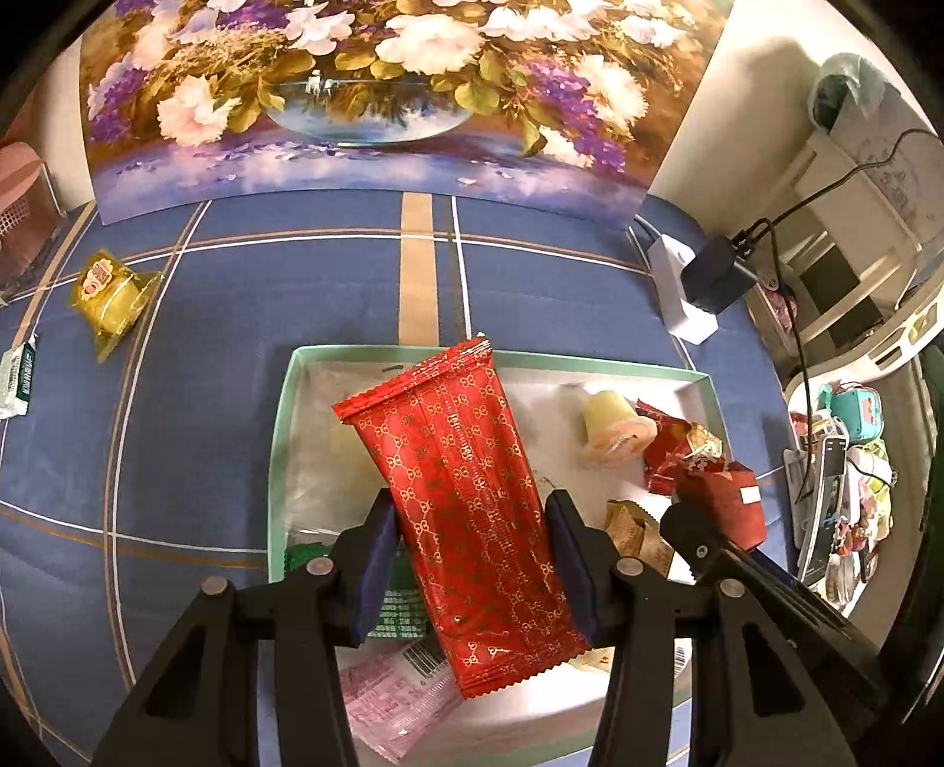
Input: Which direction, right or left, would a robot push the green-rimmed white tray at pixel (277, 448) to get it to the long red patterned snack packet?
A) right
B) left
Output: A)
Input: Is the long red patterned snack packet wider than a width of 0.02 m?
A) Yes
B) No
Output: A)
